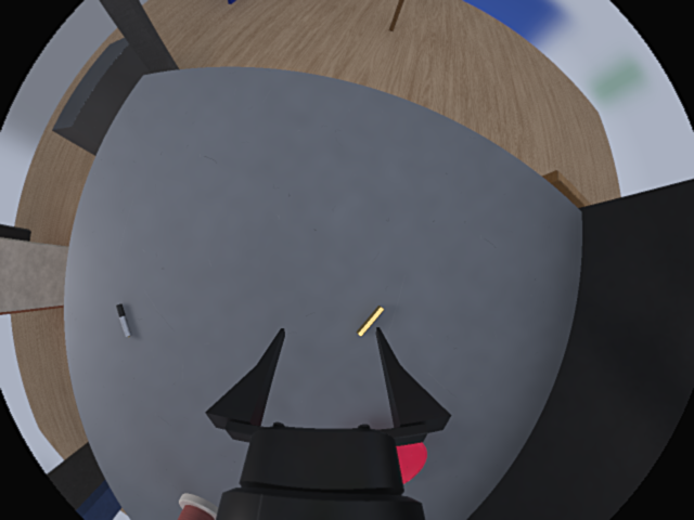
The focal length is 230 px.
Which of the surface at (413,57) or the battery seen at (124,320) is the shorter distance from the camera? battery seen at (124,320)
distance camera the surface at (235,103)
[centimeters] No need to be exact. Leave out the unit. 23
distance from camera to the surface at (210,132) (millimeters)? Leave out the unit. 225
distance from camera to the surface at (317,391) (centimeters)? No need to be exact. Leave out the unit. 23
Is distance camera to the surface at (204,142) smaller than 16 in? yes
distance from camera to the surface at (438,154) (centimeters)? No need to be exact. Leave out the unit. 26
